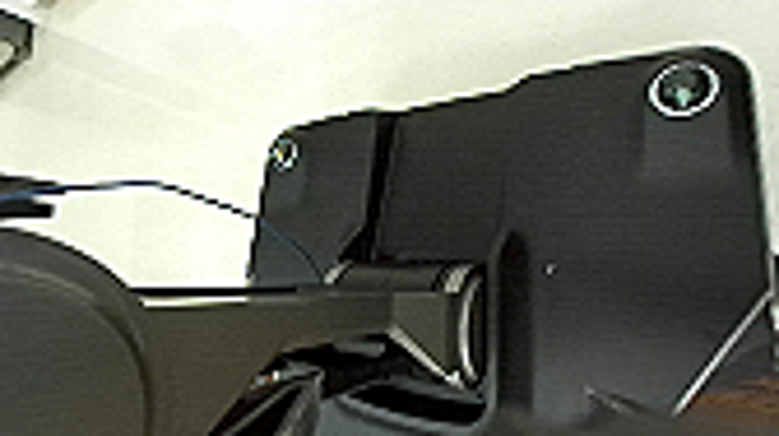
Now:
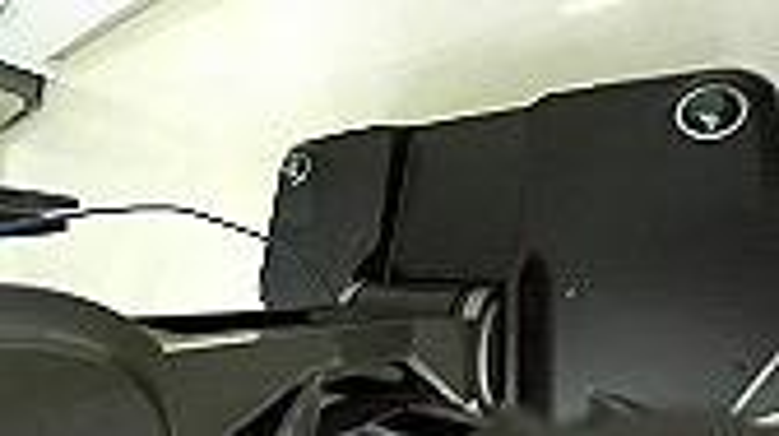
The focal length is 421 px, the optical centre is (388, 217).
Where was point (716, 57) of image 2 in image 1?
[696, 40]
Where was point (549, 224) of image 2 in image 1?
[530, 203]
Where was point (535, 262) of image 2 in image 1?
[516, 239]
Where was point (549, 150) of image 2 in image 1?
[529, 131]
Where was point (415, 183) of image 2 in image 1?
[400, 167]
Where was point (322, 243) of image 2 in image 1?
[309, 228]
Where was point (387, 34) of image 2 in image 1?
[373, 22]
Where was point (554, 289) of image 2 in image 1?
[534, 266]
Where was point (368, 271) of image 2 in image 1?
[354, 253]
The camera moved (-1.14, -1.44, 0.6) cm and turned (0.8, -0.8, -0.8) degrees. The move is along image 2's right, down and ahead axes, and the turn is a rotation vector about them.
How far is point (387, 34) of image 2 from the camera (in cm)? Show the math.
Same point in image 1: (373, 22)
Lens distortion: small
With the camera's turn undone = (373, 22) rotated by (-0.8, 0.8, 0.8) degrees = (382, 29)
Shift in x = 382 - 387 = -5 px, too small to triangulate
Depth ≈ 98.6 cm
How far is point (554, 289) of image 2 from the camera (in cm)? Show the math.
Same point in image 1: (534, 266)
Lens distortion: small
With the camera's turn undone = (534, 266) rotated by (-0.8, 0.8, 0.8) degrees = (540, 274)
Shift in y = 274 - 289 = -15 px
Pixels from centre = 274 - 217 = 57 px
Depth = (focal length * move down - pixels from centre * move ahead) / shift = (421 * (-1.44) - 57 * 0.6) / (-15) = (-606.24 - 34.2) / (-15) = -640.44 / (-15) = 42.7 cm
